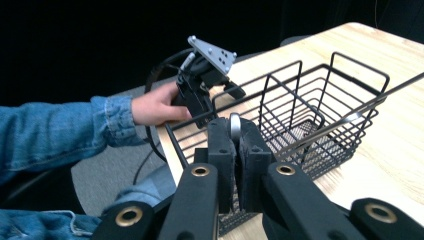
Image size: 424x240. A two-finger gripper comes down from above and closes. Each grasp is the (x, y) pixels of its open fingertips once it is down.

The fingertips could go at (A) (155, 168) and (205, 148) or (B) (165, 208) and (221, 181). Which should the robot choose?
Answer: A

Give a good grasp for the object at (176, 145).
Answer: [[167, 164], [194, 152]]

